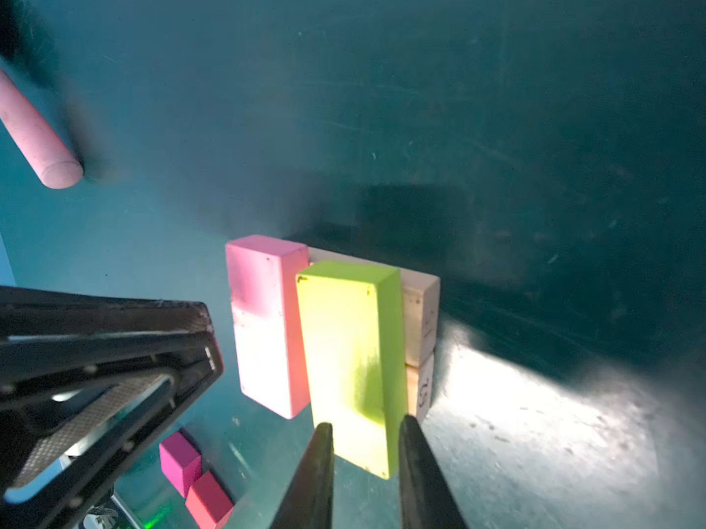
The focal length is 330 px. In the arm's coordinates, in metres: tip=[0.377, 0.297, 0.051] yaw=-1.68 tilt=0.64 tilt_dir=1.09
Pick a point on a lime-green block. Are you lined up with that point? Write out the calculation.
Lime-green block: pixel (347, 345)
Where the gripper would land if lowered vertically: (367, 422)
Offset right in the picture ≈ -0.005 m
Offset up in the picture ≈ 0.023 m
Picture right, in the arm's axes = (cos(yaw), sin(yaw)) = (cos(-1.68), sin(-1.68)) = (-0.109, -0.994)
Picture up, in the arm's axes = (-sin(yaw), cos(yaw)) = (0.994, -0.109)
Move = offset right · picture right + offset up · picture up = -0.005 · (-0.109, -0.994) + 0.023 · (0.994, -0.109) = (0.023, 0.002) m
New position = tip + move = (0.377, 0.297) + (0.023, 0.002) = (0.400, 0.299) m
Length of the move = √(0.023² + 0.002²) = 0.023 m
Lined up (within 0.02 m)? 0.023 ≥ 0.02, so no
